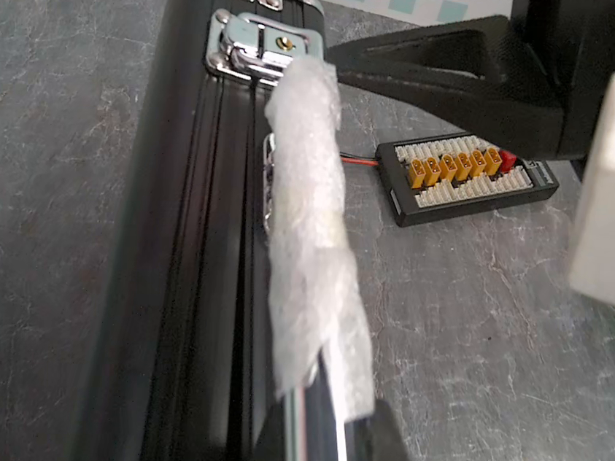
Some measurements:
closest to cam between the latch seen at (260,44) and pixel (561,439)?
latch seen at (260,44)
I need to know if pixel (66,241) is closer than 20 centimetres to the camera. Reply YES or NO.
NO.
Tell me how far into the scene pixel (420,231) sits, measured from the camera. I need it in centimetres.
38.4
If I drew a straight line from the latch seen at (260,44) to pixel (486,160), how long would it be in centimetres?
28.8
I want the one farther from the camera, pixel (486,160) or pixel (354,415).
pixel (486,160)
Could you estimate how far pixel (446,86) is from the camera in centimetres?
15.8
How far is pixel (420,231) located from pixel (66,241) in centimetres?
25.9
